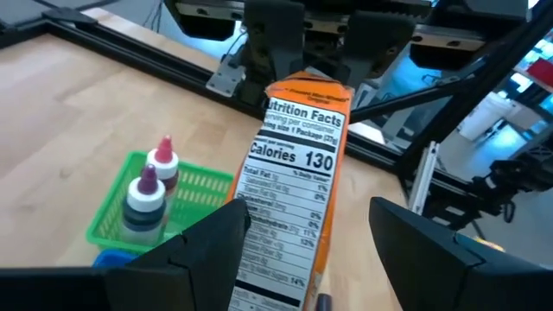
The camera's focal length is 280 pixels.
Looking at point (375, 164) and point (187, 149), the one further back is point (375, 164).
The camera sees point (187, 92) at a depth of 50.6 centimeters.
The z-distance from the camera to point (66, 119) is 35.6 centimeters.
